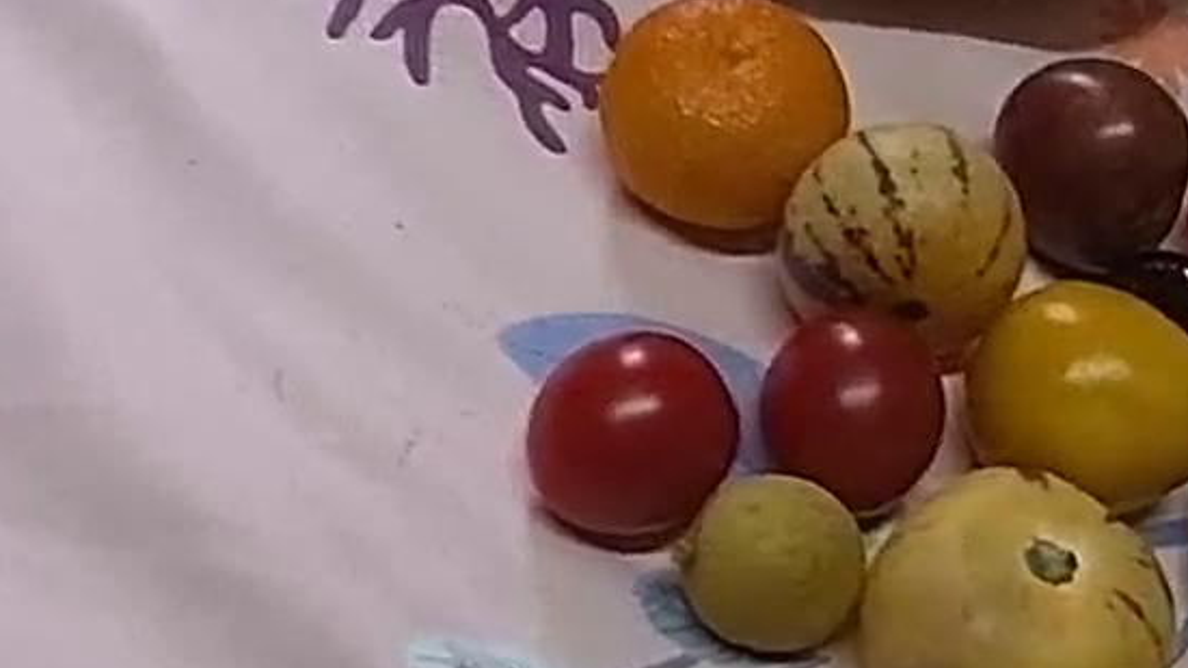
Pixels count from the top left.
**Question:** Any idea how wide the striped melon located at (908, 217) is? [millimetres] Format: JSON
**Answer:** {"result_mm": 40}

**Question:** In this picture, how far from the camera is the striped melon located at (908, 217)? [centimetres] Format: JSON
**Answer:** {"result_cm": 20.2}

